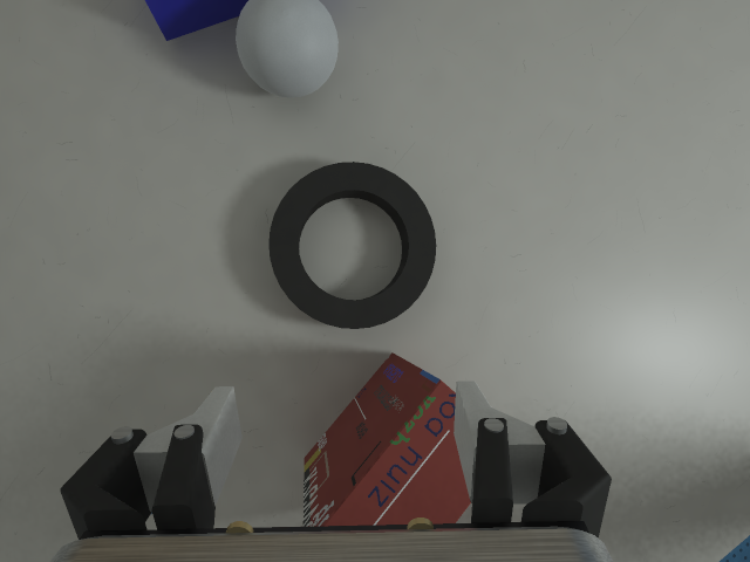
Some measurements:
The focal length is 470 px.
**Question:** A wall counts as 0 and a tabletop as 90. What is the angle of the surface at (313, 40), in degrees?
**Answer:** 53

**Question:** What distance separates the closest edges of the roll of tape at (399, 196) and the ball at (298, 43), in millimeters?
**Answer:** 49

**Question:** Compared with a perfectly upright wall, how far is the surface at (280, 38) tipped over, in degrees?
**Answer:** 66

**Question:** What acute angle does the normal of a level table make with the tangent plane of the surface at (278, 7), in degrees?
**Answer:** 80

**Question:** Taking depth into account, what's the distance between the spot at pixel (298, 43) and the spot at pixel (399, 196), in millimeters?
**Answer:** 114

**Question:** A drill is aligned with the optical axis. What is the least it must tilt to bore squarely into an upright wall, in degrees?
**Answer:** 81

